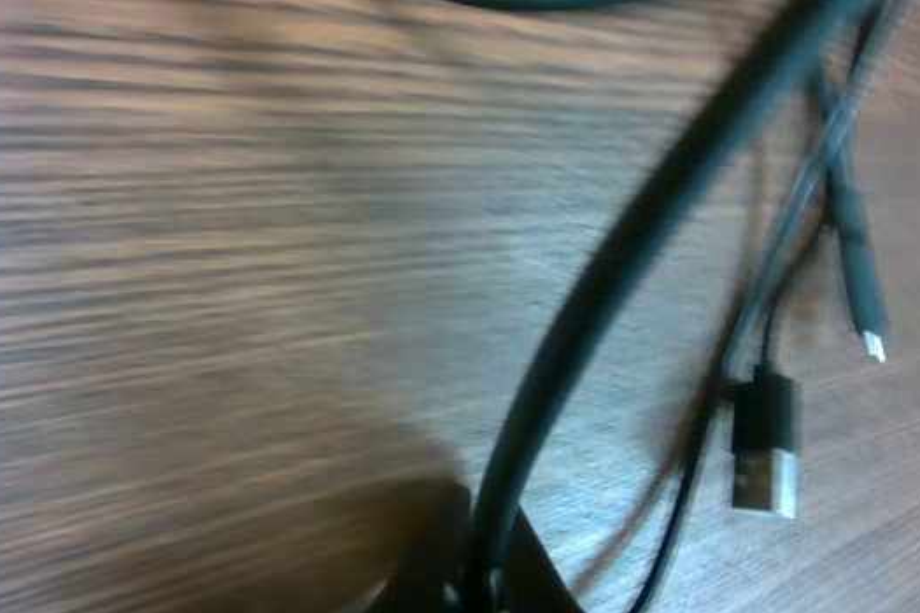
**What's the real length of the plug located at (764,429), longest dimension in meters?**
Roughly 0.034 m.

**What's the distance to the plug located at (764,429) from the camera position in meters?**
Roughly 0.129 m.

